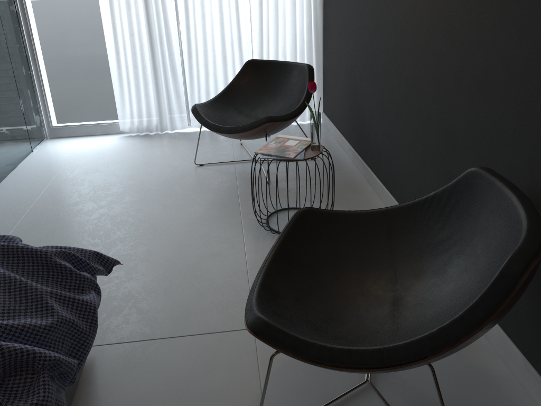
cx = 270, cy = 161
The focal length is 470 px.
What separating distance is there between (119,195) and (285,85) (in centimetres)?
143

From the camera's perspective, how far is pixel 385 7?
2.54 m

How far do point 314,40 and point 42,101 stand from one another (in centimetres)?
244

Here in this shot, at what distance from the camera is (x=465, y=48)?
1744 millimetres

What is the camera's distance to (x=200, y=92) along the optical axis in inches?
163

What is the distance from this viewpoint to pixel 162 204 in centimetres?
288

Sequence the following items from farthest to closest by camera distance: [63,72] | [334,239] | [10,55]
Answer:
1. [63,72]
2. [10,55]
3. [334,239]

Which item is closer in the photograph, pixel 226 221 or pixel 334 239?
pixel 334 239

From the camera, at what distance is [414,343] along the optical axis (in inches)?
41.9

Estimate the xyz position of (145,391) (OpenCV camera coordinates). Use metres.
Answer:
(-0.42, 0.78, 1.57)

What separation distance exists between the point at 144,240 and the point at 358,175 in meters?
1.49

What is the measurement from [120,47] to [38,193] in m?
1.46

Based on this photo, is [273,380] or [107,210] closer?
[273,380]

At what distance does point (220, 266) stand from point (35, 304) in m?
1.14

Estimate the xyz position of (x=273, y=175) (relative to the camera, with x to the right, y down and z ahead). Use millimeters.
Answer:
(24, 100, 3230)

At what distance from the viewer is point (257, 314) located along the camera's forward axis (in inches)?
48.4

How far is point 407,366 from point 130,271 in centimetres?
153

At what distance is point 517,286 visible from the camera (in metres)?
1.01

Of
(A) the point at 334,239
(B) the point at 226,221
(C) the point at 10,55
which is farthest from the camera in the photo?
(C) the point at 10,55

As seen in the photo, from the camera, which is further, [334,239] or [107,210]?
[107,210]

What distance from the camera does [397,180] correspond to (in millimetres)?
2551

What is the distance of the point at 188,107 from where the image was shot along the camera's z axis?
13.7ft

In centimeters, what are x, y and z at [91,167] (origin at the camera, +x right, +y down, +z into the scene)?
(-135, 4, 351)
